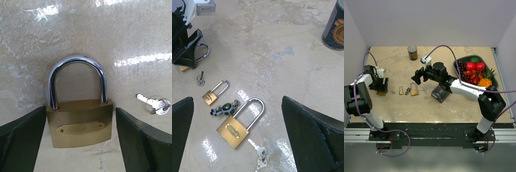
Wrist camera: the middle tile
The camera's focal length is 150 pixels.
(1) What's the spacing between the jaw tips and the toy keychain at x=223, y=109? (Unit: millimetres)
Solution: 190
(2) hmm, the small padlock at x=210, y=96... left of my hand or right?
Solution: left
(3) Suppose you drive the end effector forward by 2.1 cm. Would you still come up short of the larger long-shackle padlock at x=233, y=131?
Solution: yes
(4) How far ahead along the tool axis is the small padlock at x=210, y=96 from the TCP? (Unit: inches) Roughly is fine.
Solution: 5
